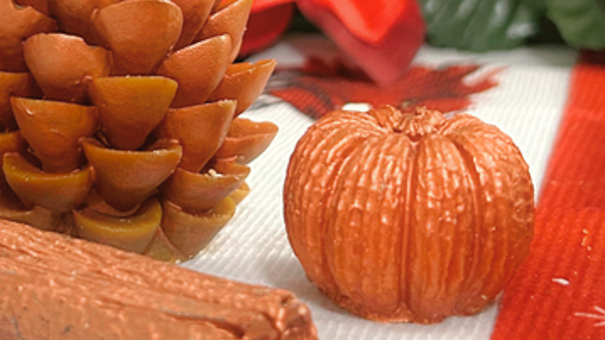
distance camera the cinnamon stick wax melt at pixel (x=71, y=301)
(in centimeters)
25.0

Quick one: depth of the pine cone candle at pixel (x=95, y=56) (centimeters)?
27.4

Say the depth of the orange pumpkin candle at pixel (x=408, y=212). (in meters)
0.264

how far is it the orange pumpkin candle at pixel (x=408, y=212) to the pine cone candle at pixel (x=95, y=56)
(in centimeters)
6.1

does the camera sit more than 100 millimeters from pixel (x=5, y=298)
yes

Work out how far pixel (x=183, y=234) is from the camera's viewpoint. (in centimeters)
28.8

